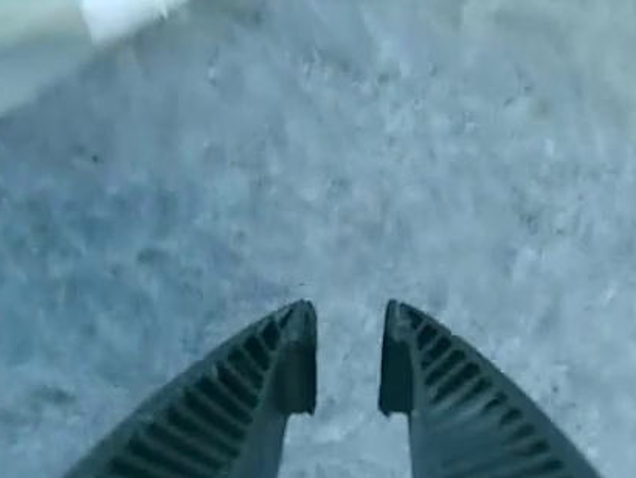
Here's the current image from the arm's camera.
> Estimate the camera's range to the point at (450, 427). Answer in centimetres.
approximately 9.4 centimetres
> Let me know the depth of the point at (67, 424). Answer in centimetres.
approximately 15.7 centimetres
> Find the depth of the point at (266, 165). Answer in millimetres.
approximately 176 millimetres
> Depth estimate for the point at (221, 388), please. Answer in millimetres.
approximately 103 millimetres
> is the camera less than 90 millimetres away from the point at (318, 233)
no
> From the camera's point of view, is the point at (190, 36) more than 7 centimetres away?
yes
